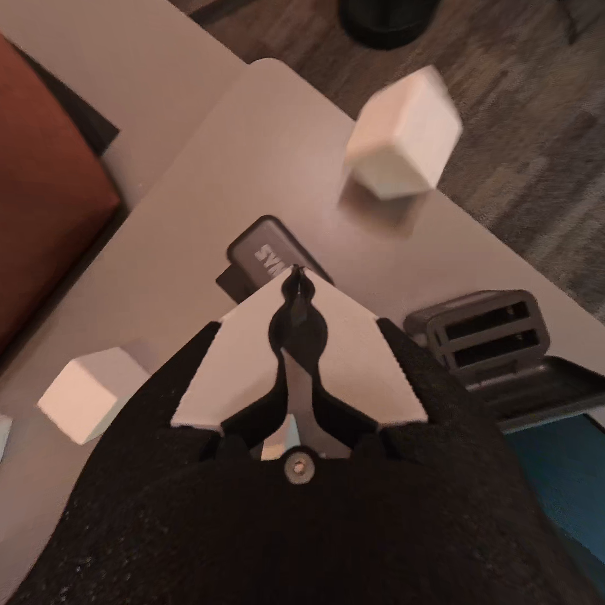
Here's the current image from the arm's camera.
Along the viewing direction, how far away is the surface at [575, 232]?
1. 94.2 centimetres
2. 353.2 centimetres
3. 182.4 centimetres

1. 94.2 centimetres

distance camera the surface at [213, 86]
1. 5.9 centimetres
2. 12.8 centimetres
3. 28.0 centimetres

3. 28.0 centimetres

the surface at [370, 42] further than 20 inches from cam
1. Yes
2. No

1. Yes

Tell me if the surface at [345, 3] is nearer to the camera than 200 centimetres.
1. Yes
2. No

1. Yes

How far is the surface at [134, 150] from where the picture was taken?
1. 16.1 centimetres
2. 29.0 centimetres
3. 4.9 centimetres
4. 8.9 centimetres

2. 29.0 centimetres

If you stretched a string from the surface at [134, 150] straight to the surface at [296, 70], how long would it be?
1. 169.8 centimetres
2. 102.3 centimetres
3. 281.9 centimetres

2. 102.3 centimetres

